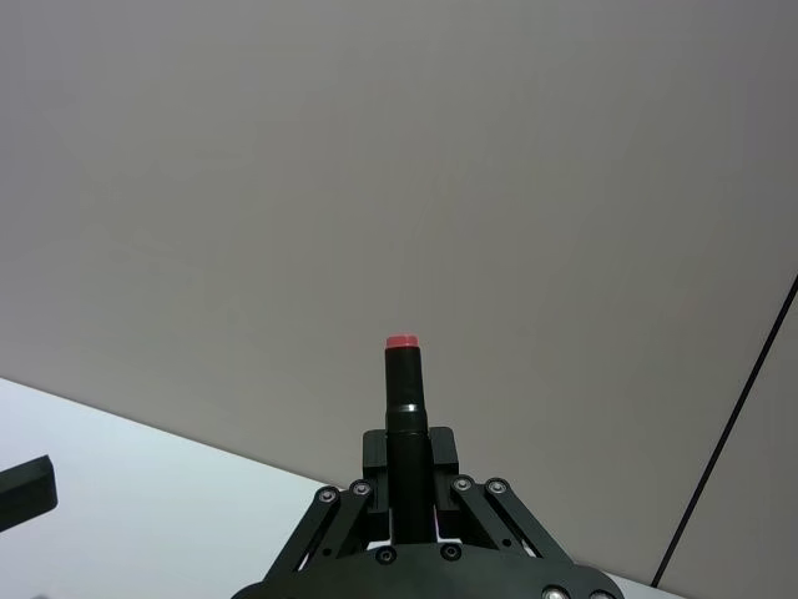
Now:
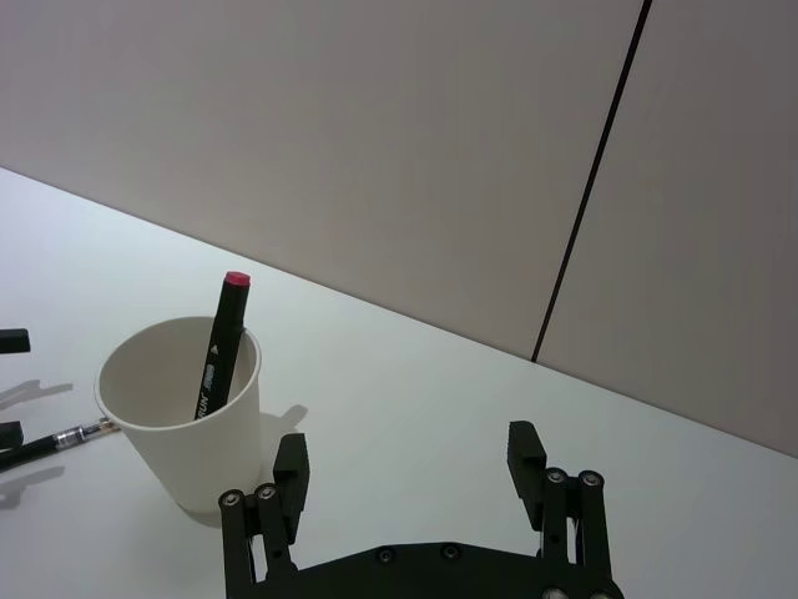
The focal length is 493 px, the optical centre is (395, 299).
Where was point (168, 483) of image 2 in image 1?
out of view
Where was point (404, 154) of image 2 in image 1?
[532, 342]
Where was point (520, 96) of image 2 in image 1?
[692, 292]
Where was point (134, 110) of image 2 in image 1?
[134, 266]
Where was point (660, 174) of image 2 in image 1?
out of view
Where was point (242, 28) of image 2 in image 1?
[344, 190]
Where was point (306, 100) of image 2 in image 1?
[411, 275]
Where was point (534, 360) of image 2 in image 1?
[656, 585]
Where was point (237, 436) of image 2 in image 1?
out of view
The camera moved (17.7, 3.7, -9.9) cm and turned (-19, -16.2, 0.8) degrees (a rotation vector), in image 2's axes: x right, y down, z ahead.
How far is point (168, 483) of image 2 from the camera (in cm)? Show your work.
Same point in image 1: out of view, so can't triangulate
Estimated depth ≈ 30.3 cm
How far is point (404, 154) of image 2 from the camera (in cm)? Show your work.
Same point in image 1: (532, 342)
Lens distortion: small
Without the rotation = (532, 342) rotated by (19, 16.2, -0.8) degrees = (708, 166)
Shift in x = 708 - 404 = 304 px
Pixels from centre = 708 - 395 = 313 px
Depth = (focal length * move right - pixels from centre * move ahead) / shift = (493 * 17.7 - 313 * (-9.9)) / 304 = (8726.1 - (-3098.7)) / 304 = 11824.8 / 304 = 38.9 cm
